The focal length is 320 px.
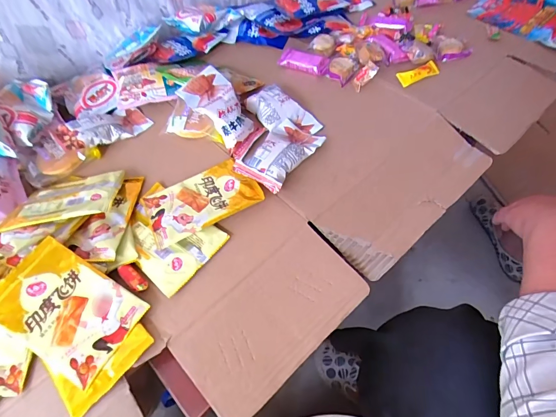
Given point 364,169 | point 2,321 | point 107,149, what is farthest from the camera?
point 107,149

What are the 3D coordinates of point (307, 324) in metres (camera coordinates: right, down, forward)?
(0.034, 0.137, 0.378)

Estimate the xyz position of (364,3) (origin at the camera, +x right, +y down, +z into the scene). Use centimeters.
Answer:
(18.9, -45.0, 70.6)

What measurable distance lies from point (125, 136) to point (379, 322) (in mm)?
701

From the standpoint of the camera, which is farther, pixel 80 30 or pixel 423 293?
pixel 423 293

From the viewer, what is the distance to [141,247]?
0.425 metres

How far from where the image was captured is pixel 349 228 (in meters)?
0.425

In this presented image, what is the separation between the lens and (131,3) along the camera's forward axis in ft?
1.960

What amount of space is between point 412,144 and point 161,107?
43.1cm

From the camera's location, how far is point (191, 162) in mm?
539

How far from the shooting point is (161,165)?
21.92 inches

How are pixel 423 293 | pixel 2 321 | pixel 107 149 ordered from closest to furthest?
pixel 2 321, pixel 107 149, pixel 423 293

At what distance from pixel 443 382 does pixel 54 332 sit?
0.405 m

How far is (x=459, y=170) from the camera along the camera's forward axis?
0.472 meters

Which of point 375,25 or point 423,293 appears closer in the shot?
point 375,25

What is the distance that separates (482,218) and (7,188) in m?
1.024

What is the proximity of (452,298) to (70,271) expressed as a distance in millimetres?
831

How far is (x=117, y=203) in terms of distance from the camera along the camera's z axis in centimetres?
46.2

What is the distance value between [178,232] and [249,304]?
129 millimetres

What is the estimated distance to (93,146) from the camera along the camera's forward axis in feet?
1.665

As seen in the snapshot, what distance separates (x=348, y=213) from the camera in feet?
1.425

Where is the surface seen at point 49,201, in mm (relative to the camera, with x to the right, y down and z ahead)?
(-314, -10, 444)

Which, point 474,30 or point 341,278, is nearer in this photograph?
point 341,278
